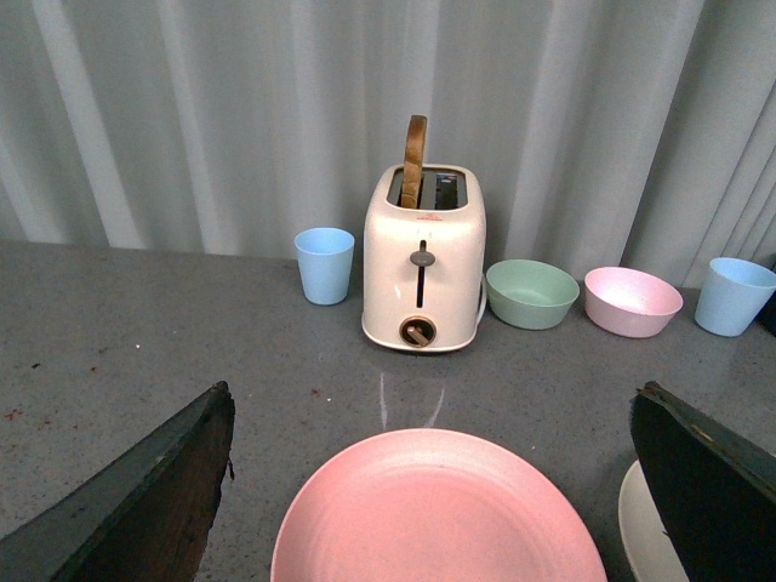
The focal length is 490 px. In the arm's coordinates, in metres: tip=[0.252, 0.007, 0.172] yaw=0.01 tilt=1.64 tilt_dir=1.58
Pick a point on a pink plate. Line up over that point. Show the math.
Pink plate: pixel (435, 517)
Spot straight below the gripper: below the image
Error right in the image: about 0.038 m
Error up in the image: about 0.190 m
Image right, in the arm's axes = (cos(yaw), sin(yaw)) = (cos(0.01), sin(0.01)) = (1.000, 0.010)
Image up, in the arm's axes = (-sin(yaw), cos(yaw)) = (-0.010, 1.000)
Move = error right * image right + error up * image up = 0.038 * (1.000, 0.010) + 0.190 * (-0.010, 1.000) = (0.036, 0.190) m
Goal = tip + move = (0.252, 0.007) + (0.036, 0.190) = (0.288, 0.197) m
Distance to move = sqrt(0.036^2 + 0.190^2) = 0.193 m
Lined up before the move (within 0.02 m)? 0.193 >= 0.02, so no
